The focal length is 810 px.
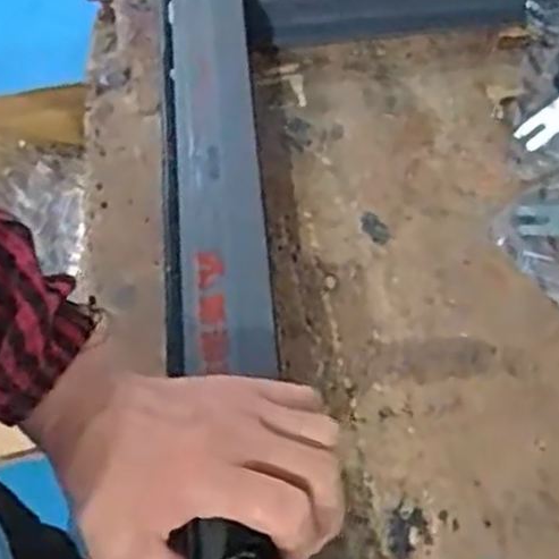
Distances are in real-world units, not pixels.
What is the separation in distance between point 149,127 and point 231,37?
0.313 ft

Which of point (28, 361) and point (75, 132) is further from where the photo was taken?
point (75, 132)

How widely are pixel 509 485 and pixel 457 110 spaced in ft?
0.93

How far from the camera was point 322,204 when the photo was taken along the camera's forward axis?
584 millimetres

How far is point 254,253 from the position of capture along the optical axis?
0.48 m

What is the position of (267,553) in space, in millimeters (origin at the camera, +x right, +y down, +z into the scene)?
(-4, 129, 405)

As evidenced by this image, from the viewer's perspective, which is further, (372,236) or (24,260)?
(372,236)

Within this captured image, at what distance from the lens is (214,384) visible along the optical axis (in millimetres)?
429

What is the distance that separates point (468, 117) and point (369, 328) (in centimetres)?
19.3

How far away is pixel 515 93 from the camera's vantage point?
61.8 cm

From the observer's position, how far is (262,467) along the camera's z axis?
388mm

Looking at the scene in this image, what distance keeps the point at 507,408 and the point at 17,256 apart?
302mm

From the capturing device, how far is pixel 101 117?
637 mm

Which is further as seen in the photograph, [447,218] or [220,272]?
[447,218]

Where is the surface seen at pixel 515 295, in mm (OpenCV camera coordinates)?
(160, 11, 542)

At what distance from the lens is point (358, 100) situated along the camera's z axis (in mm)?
626

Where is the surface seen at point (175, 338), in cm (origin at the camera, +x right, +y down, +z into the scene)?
(-5.9, 3.3, 49.2)

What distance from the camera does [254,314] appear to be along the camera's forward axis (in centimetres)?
47.4

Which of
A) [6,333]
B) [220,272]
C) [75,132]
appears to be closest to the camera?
[6,333]

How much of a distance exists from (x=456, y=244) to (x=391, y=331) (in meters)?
0.08

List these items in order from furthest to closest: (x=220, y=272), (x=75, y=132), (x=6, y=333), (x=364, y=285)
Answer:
(x=75, y=132) → (x=364, y=285) → (x=220, y=272) → (x=6, y=333)

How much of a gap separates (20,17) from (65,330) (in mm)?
2129

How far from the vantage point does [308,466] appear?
15.53 inches
